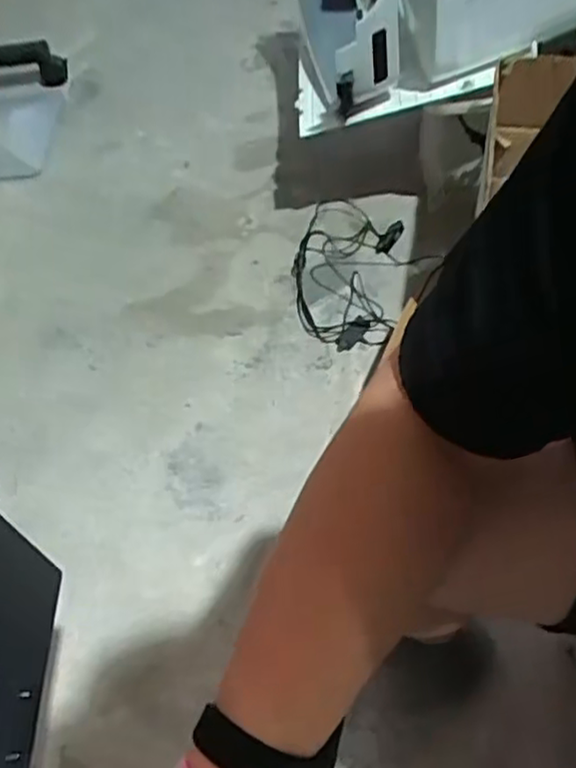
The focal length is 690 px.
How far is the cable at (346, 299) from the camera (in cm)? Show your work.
Edge pixels: (399, 219), (317, 341)
Real size ≈ 26.2 cm
Size in pixels = sqrt((399 - 317)^2 + (341 - 219)^2) = 147 px
Depth = focal length * real size / size in pixels = 690 * 26.2 / 147 = 123.0 cm
